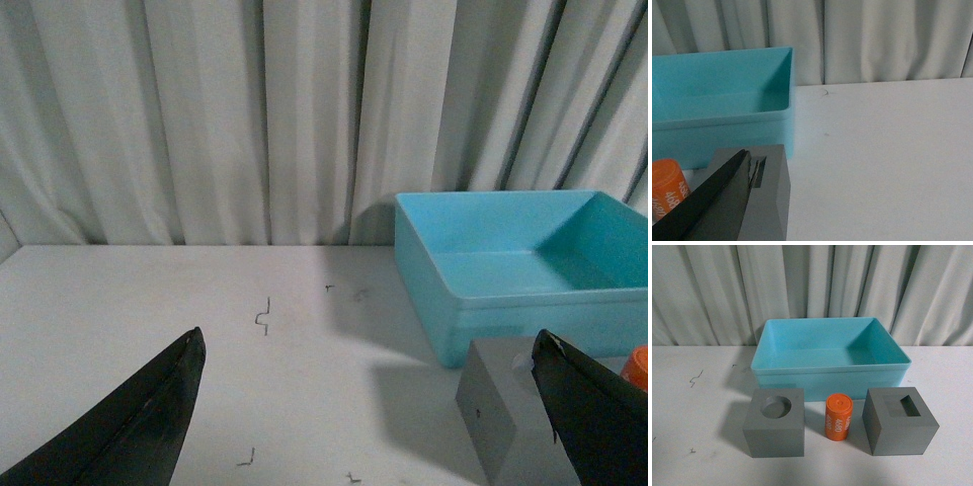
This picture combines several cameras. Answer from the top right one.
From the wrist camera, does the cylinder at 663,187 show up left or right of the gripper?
left
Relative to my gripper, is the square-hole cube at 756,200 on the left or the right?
left
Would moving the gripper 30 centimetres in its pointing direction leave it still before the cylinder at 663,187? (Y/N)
N
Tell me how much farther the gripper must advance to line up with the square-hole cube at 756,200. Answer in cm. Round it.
12
